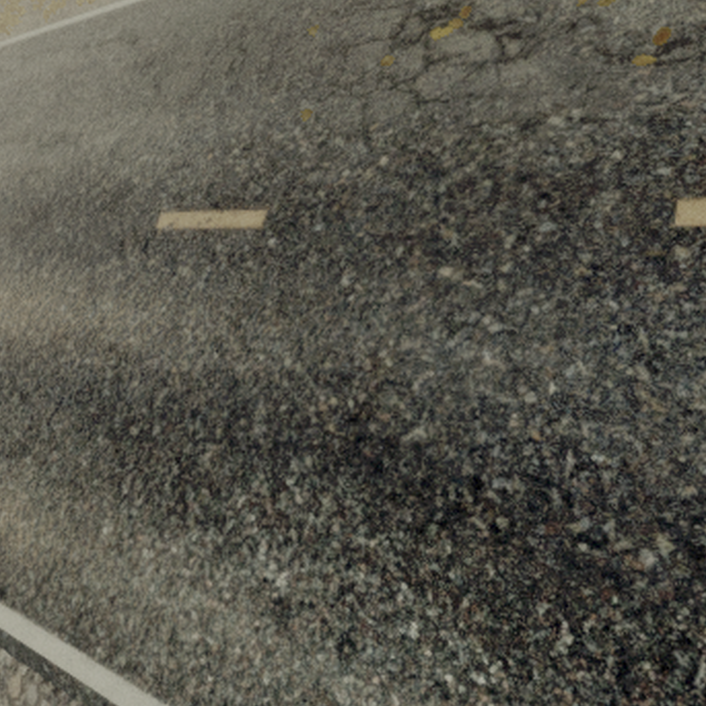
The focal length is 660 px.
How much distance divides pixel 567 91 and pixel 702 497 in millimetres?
2774

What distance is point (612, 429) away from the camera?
354cm

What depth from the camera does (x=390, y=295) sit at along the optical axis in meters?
4.73

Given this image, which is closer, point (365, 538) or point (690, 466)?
point (690, 466)

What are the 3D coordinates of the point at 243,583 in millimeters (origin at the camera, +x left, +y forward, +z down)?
(683, 4877, 1487)

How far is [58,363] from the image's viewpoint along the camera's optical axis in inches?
277

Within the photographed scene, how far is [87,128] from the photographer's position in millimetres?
8412

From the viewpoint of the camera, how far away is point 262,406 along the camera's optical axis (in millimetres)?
5189

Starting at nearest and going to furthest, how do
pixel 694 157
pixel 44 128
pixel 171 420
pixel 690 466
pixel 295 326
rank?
pixel 690 466
pixel 694 157
pixel 295 326
pixel 171 420
pixel 44 128

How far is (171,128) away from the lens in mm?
7236

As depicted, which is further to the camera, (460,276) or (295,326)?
(295,326)

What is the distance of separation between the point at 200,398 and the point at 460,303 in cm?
239

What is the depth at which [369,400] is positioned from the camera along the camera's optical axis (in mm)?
4593

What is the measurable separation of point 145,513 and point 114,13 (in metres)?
7.46

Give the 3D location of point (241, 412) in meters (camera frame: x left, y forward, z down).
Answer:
(0.80, 5.30, 0.40)

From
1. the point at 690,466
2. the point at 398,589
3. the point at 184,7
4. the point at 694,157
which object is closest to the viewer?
the point at 690,466

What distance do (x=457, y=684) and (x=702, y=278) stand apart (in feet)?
8.37

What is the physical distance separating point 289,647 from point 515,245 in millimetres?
2885

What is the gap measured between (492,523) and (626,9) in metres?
3.59

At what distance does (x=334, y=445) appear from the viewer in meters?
4.68

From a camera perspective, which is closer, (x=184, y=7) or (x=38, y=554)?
(x=38, y=554)

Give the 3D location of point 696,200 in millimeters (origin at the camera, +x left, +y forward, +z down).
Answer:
(-2009, 3526, -884)

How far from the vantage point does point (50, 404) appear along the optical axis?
6901mm
